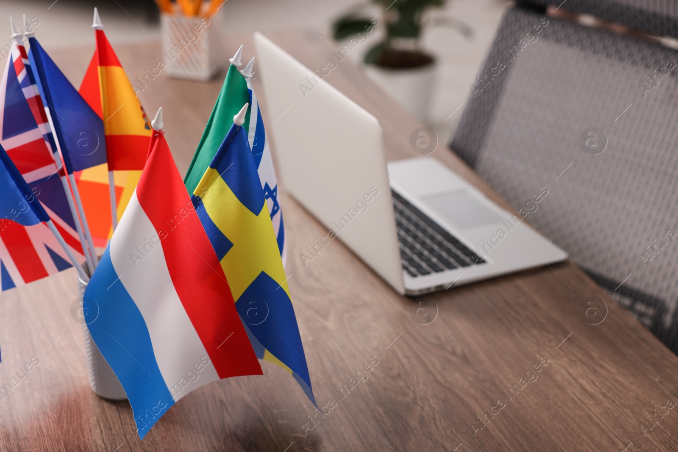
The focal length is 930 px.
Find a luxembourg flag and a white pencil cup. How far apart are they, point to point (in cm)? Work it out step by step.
Luxembourg flag: pixel (165, 299), depth ≈ 63.1 cm
White pencil cup: pixel (97, 360), depth ≈ 68.2 cm
Gap in the image plane ≈ 7.7 cm
Depth gap = 68.2 − 63.1 = 5.1 cm
Total distance = √(gap in the image plane² + depth gap²) = √(7.7² + 5.1²) = 9.2 cm
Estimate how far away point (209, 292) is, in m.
0.630
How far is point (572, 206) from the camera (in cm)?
100.3
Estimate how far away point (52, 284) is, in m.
0.806
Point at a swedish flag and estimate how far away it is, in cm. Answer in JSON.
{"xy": [250, 253], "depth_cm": 64.2}
